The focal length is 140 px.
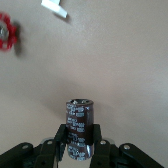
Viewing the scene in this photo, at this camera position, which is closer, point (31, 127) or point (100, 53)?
point (100, 53)

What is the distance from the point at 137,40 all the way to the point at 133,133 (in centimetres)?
13.5

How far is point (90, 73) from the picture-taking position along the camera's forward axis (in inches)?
7.82

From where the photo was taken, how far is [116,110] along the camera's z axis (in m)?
0.201

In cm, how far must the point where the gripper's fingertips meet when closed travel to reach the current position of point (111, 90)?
7.9

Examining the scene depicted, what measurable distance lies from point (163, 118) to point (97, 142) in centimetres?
12.9

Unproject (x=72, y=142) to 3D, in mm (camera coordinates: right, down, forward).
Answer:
(-12, 62, 143)

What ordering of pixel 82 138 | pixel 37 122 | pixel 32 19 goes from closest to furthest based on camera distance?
pixel 82 138 < pixel 32 19 < pixel 37 122

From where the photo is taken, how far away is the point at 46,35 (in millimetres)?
200

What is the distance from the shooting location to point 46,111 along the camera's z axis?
221 millimetres

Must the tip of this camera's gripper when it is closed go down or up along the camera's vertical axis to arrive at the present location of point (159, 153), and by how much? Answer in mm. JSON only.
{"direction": "down", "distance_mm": 42}

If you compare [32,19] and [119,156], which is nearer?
[119,156]

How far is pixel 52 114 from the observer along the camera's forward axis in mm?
220

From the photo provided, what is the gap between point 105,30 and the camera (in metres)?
0.185

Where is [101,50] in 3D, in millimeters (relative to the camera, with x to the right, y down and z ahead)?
(25, -47, 190)

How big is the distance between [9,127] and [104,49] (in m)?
0.206

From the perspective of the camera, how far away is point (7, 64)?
218 mm

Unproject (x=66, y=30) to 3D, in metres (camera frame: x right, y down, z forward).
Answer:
(-0.024, -0.076, 0.194)

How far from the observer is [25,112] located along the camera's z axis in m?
0.227

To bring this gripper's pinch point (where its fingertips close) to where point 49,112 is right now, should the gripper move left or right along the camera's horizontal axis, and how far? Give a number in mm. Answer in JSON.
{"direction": "left", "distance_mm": 50}

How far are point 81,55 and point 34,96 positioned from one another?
0.100m

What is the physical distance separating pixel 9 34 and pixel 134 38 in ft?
0.565

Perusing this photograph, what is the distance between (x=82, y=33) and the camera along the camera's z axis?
0.626 ft

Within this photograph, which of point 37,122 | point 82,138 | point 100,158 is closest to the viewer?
point 100,158

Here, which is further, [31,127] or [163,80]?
[31,127]

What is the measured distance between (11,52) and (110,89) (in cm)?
16.2

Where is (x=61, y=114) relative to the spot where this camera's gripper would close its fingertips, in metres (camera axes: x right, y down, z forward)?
(-0.031, -0.016, 0.053)
